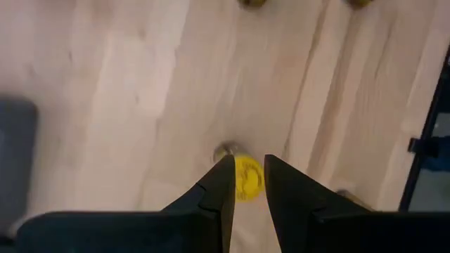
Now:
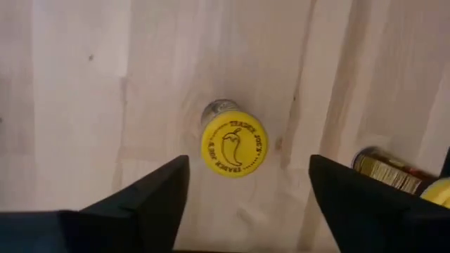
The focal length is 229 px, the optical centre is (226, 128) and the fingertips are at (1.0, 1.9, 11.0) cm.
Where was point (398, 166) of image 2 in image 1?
[359, 205]
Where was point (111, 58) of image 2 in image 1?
[152, 102]
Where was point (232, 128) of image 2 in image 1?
[243, 169]
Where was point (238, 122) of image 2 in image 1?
[248, 165]
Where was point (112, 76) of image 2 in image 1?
[151, 116]
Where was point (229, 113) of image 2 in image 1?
[241, 157]
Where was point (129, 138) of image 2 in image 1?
[154, 166]
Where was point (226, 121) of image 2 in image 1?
[240, 163]
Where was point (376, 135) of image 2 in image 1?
[346, 181]
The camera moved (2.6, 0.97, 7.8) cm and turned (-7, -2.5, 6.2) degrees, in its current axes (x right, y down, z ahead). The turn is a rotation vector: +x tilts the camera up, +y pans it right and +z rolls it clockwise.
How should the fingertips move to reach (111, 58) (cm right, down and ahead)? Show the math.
Same point in image 1: (152, 102)
Lens distortion: small
Corrected for the turn = (152, 102) rotated by (7, 2.5, -6.2) degrees = (158, 81)
Parallax in x = 158 − 111 = 47 px
Pixels from centre = 158 − 226 = -68 px
Depth = (focal length × move right − pixels from centre × move ahead) ÷ parallax = (229 × 2.6 − (-68) × 7.8) ÷ 47 = (595.4 − (-530.4)) ÷ 47 = 1125.8 ÷ 47 = 24.0 cm
Right of the camera ≈ -12.2 cm
Down from the camera ≈ -7.5 cm
Offset = (right, down, depth) − fingertips = (-12.2, -7.5, 24.0) − (1.0, 1.9, 11.0) = (-13.2, -9.4, 13.0) cm
If I closed now, would that point be between the fingertips? no
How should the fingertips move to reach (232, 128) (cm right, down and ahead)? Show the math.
Same point in image 1: (243, 169)
Lens distortion: small
Corrected for the turn = (243, 169) rotated by (7, 2.5, -6.2) degrees = (256, 138)
Parallax in x = 256 − 232 = 24 px
Pixels from centre = 256 − 226 = 30 px
Depth = (focal length × move right − pixels from centre × move ahead) ÷ parallax = (229 × 2.6 − 30 × 7.8) ÷ 24 = (595.4 − 234) ÷ 24 = 361.4 ÷ 24 = 15.1 cm
Right of the camera = (x − centre x) × depth ÷ focal length = (232 − 226) × 15.1 ÷ 229 = 0.4 cm
Down from the camera = (y − centre y) × depth ÷ focal length = (128 − 128) × 15.1 ÷ 229 = 0.0 cm
Offset = (right, down, depth) − fingertips = (0.4, 0.0, 15.1) − (1.0, 1.9, 11.0) = (-0.6, -1.9, 4.1) cm
If I closed now, would that point be between the fingertips? no
